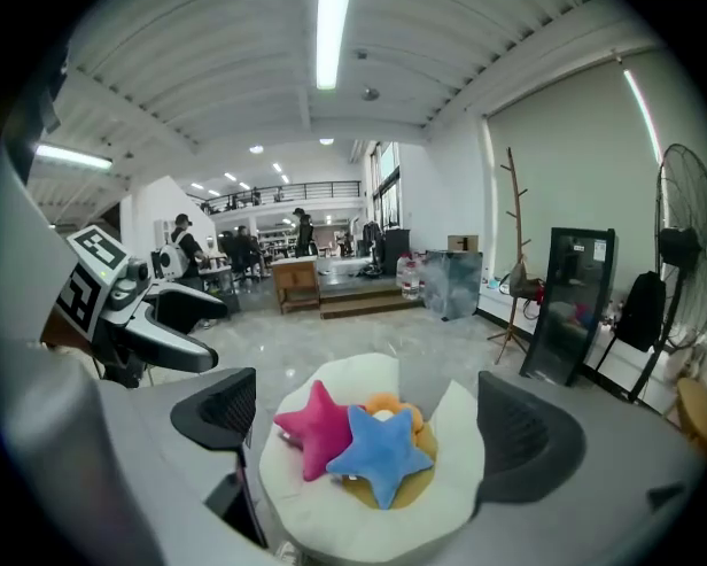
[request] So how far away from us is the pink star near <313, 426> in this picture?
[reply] Approximately 499 mm.
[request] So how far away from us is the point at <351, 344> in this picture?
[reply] Approximately 1647 mm.
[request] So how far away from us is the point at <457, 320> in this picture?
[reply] Approximately 1907 mm.
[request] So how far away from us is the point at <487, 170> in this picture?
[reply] Approximately 1592 mm.
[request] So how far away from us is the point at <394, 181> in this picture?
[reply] Approximately 5083 mm.
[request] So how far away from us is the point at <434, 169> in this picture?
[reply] Approximately 2510 mm.
